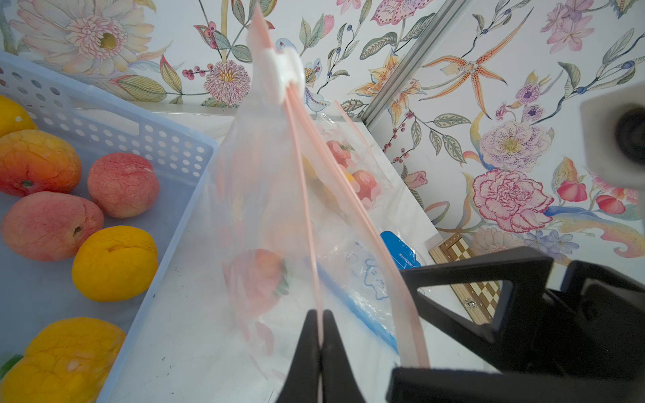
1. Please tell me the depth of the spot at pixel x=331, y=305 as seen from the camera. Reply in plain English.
Relative to the camera, the spot at pixel x=331, y=305 sits at a depth of 34.0 cm.
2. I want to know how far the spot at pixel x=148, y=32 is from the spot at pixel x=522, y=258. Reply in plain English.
The Euclidean distance from the spot at pixel x=148, y=32 to the spot at pixel x=522, y=258 measures 49.0 cm.
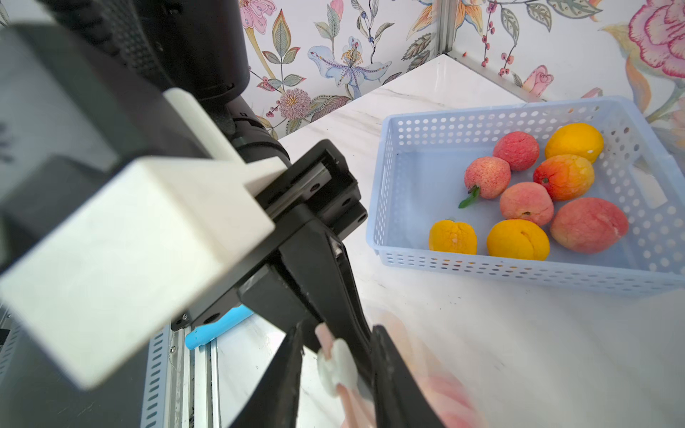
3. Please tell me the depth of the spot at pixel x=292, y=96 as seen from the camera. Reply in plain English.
Relative to the camera, the spot at pixel x=292, y=96 sits at a depth of 64.6 cm.
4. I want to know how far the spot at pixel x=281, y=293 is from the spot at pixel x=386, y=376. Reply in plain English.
The Euclidean distance from the spot at pixel x=281, y=293 to the spot at pixel x=386, y=376 measures 4.7 cm.
